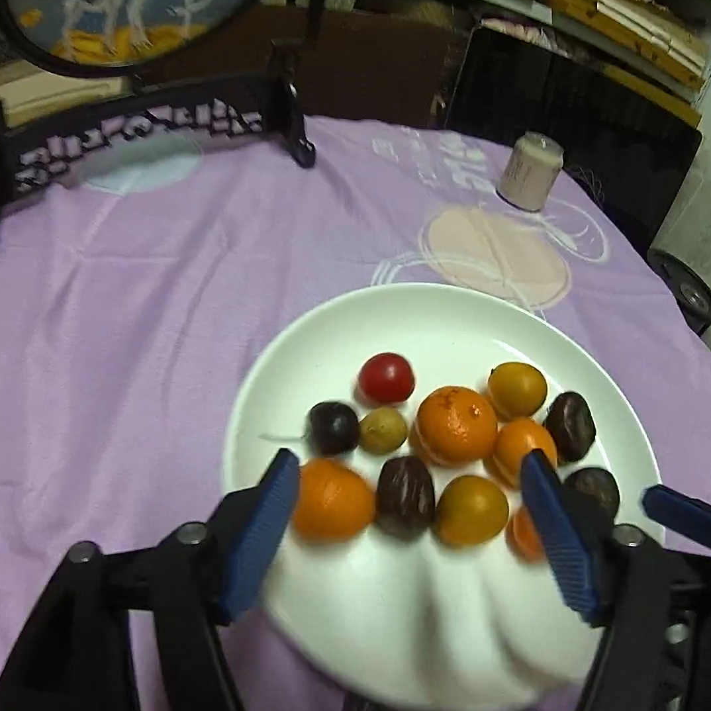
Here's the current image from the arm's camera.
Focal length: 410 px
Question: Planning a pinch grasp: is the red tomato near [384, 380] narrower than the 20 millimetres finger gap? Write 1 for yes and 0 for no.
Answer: 0

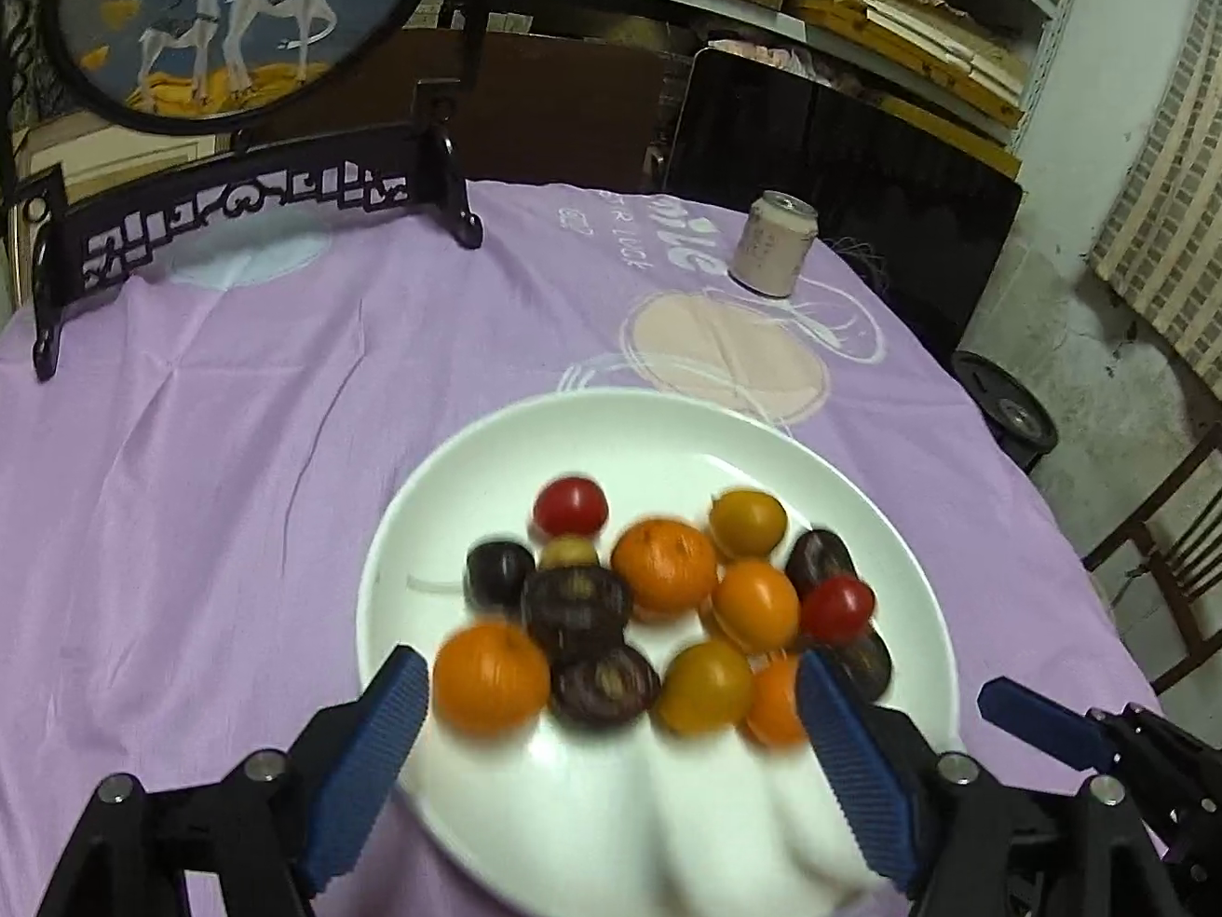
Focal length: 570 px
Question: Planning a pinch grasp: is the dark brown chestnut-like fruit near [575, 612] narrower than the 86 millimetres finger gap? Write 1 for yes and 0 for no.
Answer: 1

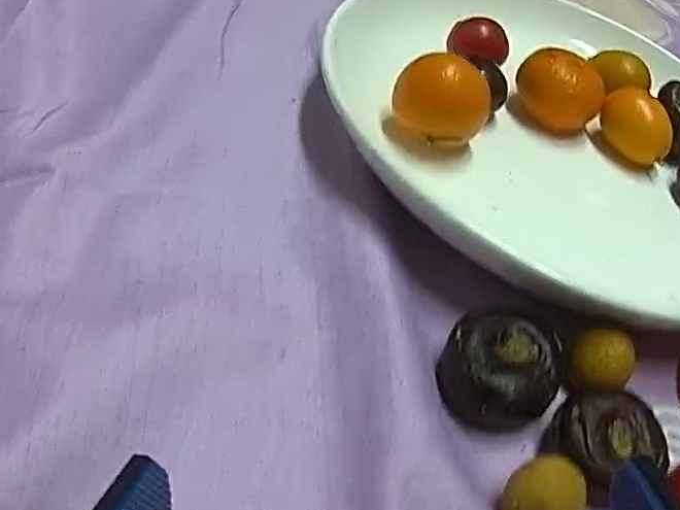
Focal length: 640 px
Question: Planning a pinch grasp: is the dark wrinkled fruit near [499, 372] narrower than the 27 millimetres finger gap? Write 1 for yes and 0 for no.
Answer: 0

